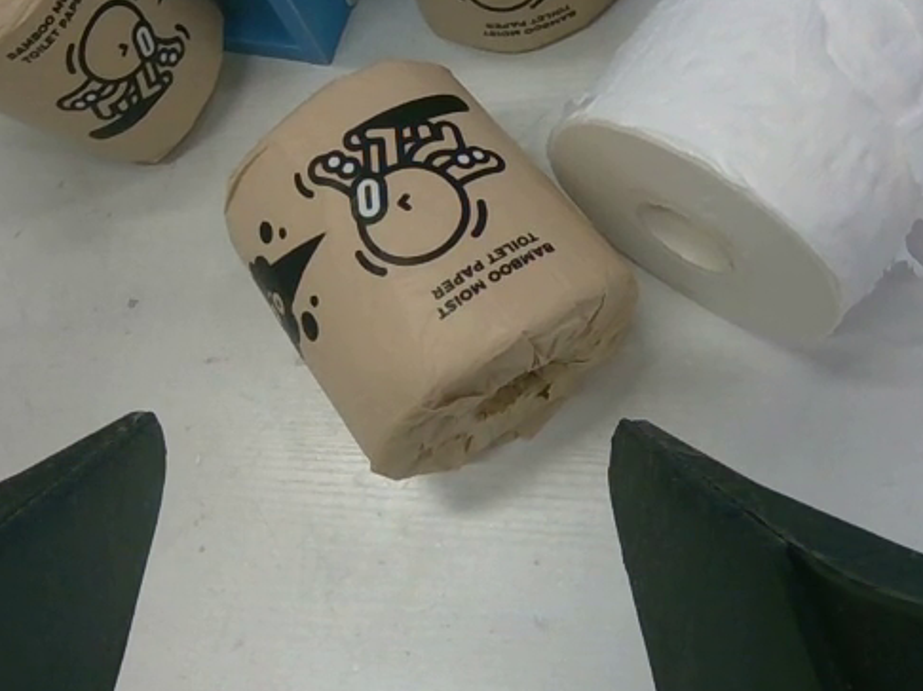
Operator: Suppose you stand behind the camera facing the same way. Which shoulder, left or right, is the white roll at (766, 141) closer to?
Robot: right
Operator: Sweeping across the picture rightward, which of the white roll at (766, 141) or the printed tan roll at (449, 289) gets touched first?
Robot: the printed tan roll
